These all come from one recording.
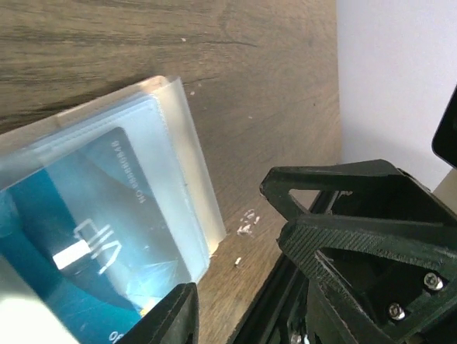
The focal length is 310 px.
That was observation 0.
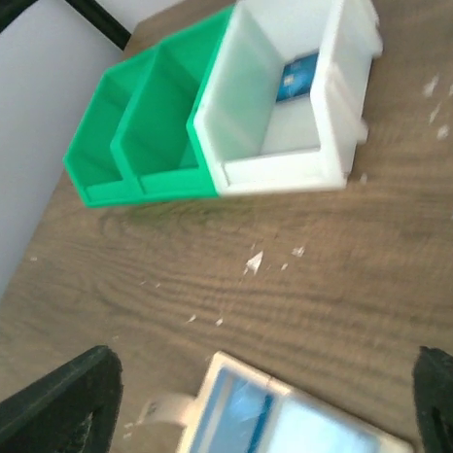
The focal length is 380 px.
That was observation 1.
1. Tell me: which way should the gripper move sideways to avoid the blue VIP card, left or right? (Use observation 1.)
Left
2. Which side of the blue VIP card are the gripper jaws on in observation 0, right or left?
Right
